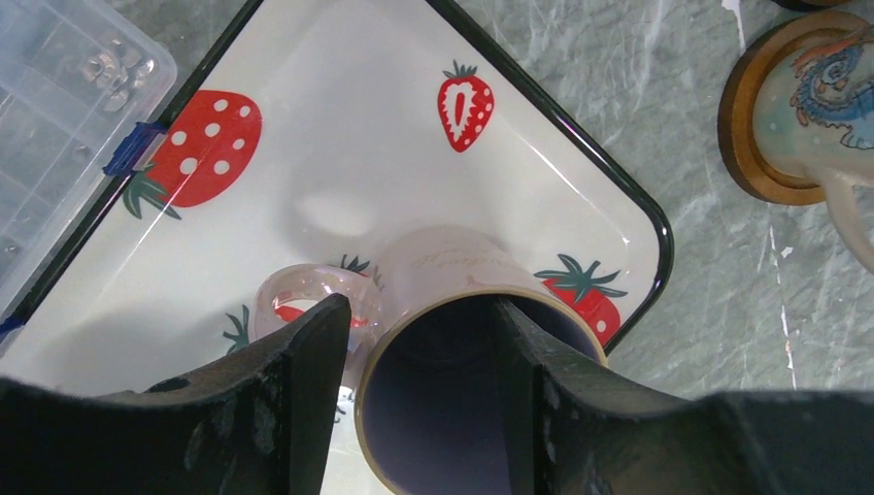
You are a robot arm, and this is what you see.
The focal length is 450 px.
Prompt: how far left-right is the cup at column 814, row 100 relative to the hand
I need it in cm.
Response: right: 19.2 centimetres

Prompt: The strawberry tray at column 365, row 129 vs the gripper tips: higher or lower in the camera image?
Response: higher

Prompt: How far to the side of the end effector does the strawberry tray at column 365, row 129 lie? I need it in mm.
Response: left: 32 millimetres

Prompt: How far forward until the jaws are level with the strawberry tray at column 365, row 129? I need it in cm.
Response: 11.5 centimetres

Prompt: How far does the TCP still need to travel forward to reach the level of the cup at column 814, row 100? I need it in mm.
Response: 115 millimetres

